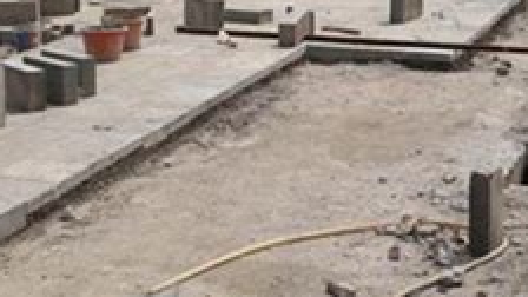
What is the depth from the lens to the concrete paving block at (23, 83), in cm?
843.8
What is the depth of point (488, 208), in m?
6.098
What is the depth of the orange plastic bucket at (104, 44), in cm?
1000.8
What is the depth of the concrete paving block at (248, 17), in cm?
1173.4
